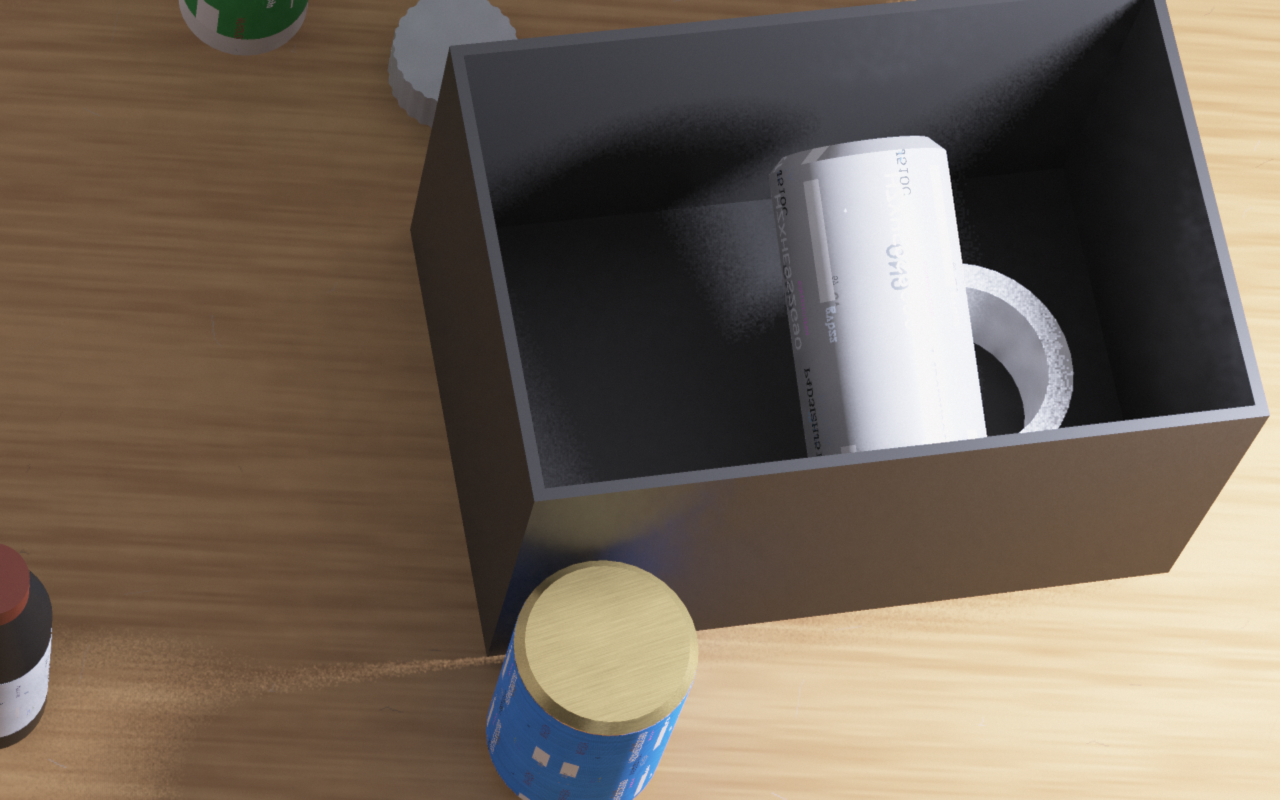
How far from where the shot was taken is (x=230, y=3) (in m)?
2.045

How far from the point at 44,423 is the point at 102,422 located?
2.4 centimetres

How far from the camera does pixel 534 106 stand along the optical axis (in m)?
1.963

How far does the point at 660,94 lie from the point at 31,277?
28.4 centimetres

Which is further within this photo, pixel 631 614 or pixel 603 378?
pixel 603 378

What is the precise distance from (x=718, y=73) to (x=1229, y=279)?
229 mm

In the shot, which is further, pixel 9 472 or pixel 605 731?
pixel 9 472

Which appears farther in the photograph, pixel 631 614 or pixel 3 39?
pixel 3 39

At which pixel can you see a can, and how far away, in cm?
[591,684], 187.1 cm

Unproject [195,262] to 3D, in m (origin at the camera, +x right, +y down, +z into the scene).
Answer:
(-0.191, -0.059, 2.043)

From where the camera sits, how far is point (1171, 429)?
1888mm

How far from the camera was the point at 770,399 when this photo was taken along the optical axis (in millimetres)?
2051

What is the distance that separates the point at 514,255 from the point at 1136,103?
278mm

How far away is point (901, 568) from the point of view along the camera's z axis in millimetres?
1980

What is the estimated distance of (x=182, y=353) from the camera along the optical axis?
202.5 centimetres

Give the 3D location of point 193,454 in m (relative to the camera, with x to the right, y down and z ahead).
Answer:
(-0.189, 0.023, 2.007)

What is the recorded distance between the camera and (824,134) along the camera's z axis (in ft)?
6.690

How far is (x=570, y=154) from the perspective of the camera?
2.011 m
